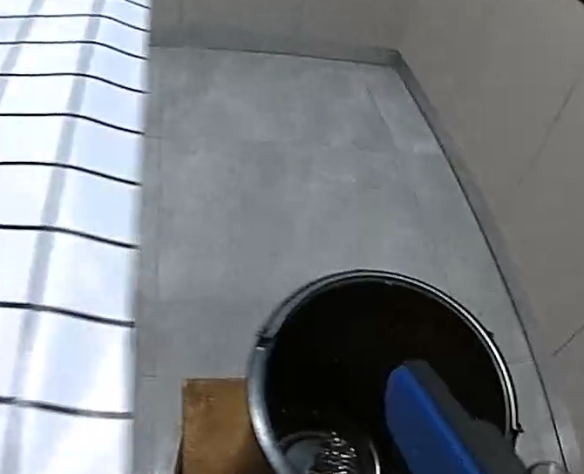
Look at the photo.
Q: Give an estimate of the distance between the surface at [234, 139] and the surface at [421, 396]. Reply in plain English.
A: I get 1.53 meters.
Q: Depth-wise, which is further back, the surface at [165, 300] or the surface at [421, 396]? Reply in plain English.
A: the surface at [165, 300]
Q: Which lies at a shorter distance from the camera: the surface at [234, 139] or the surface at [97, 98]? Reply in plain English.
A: Pretty sure it's the surface at [97, 98].
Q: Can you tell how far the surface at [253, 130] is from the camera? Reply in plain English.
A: The depth is 1.63 meters.
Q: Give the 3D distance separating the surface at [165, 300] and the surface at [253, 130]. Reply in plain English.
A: Somewhere around 0.67 meters.
